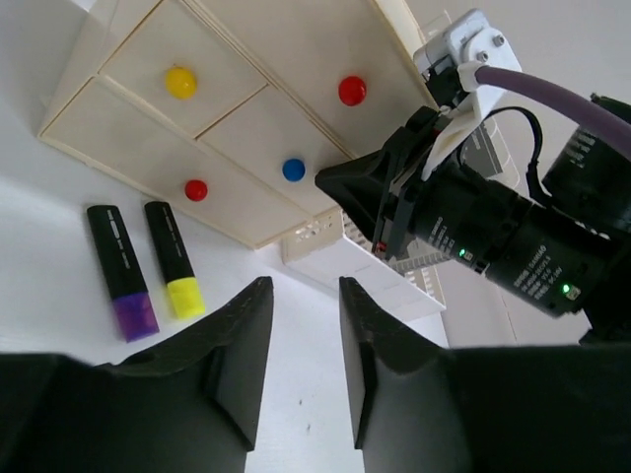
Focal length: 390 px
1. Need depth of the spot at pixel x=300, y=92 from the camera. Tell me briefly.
The camera is 259 mm from the spot at pixel x=300, y=92.
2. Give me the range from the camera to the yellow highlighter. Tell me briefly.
I'd say 320 mm.
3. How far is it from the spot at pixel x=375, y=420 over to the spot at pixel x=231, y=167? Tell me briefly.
Just about 275 mm.
